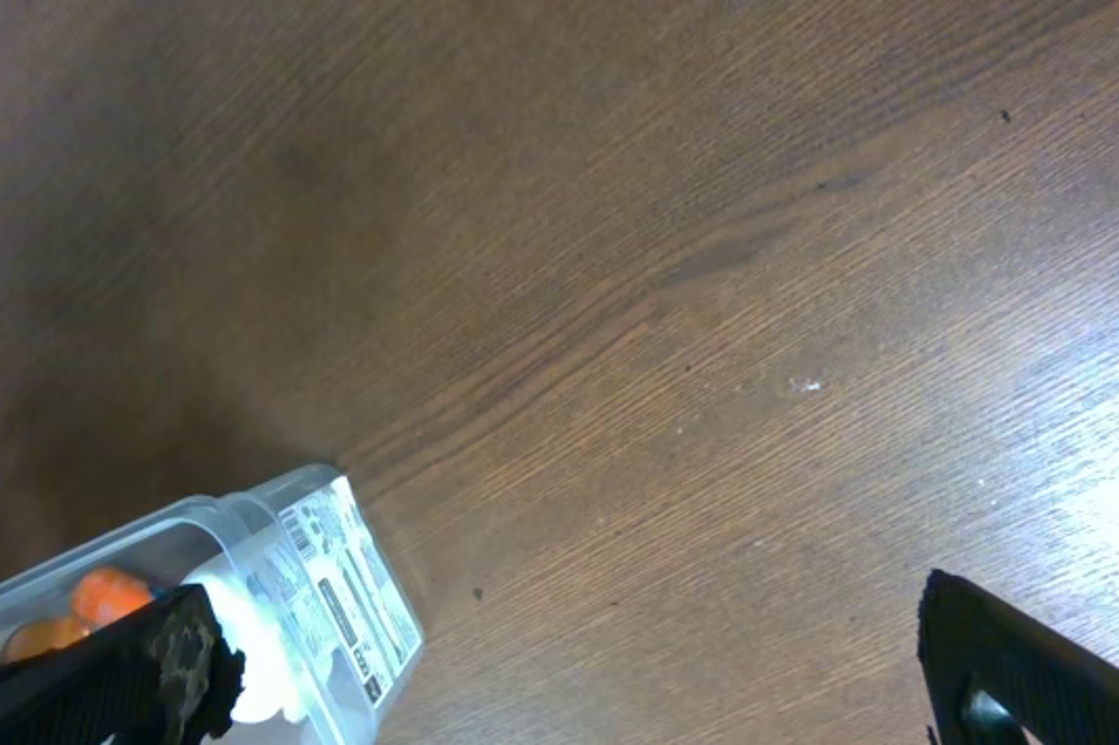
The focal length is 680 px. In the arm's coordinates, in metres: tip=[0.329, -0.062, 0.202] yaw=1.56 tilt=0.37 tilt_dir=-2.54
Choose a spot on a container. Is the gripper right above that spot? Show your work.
Container: at (270, 543)
Going straight down, the gripper lands at: (647, 393)
Gap right in the picture ≈ -0.138 m
Gap up in the picture ≈ -0.053 m
Picture right, in the arm's axes = (cos(yaw), sin(yaw)) = (cos(1.56), sin(1.56)) = (0.011, 1.000)
Picture up, in the arm's axes = (-sin(yaw), cos(yaw)) = (-1.000, 0.011)
Move = gap right × picture right + gap up × picture up = -0.138 × (0.011, 1.000) + (-0.053) × (-1.000, 0.011) = (0.051, -0.139) m
Goal = tip + move = (0.329, -0.062) + (0.051, -0.139) = (0.380, -0.201) m
Distance to move = √(0.051² + (-0.139)²) = 0.148 m
Lined up (within 0.02 m)? 0.148 ≥ 0.02, so no
